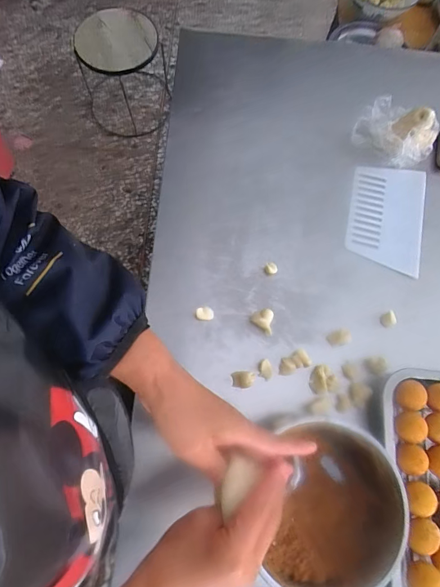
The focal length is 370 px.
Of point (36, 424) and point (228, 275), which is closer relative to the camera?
point (36, 424)

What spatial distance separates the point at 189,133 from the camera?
64.5 cm

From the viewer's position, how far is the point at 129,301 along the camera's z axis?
0.29 metres

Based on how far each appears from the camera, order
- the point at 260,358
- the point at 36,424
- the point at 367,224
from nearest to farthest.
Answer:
the point at 36,424
the point at 260,358
the point at 367,224

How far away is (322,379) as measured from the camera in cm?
50.4

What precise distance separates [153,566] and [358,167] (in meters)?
0.61

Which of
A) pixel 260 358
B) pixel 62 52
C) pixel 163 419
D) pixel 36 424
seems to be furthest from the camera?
pixel 62 52

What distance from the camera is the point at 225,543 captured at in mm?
266

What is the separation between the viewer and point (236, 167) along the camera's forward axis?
1.993ft

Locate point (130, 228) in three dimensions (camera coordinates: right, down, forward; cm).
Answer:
(-35.2, -25.5, 146.9)

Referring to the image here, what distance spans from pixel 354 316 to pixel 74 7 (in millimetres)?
2530

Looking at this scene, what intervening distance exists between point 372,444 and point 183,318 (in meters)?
0.28

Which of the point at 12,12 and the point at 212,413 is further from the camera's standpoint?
the point at 12,12

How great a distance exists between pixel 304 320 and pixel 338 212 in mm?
190

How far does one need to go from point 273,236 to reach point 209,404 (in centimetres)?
34.5

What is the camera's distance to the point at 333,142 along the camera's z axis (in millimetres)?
659

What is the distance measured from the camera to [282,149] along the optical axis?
24.90 inches

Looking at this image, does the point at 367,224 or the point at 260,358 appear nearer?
the point at 260,358

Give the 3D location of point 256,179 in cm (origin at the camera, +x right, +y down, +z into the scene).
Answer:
(5.9, -18.3, 60.6)

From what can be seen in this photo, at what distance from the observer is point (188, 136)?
63.9cm

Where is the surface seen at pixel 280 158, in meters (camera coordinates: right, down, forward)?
(0.101, -0.226, 0.627)

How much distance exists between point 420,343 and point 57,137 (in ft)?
5.26

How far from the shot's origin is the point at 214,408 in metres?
0.29
